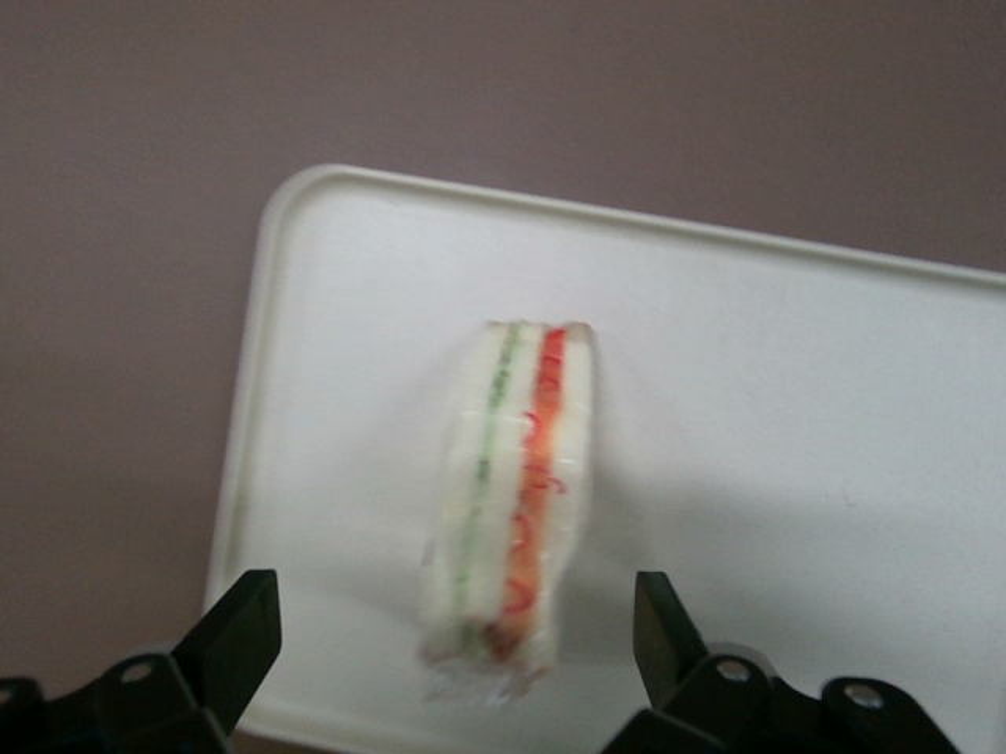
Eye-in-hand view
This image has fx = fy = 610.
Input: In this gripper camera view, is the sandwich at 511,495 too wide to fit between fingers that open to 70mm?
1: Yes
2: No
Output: 2
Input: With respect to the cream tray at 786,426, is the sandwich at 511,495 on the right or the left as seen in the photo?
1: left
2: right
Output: 1
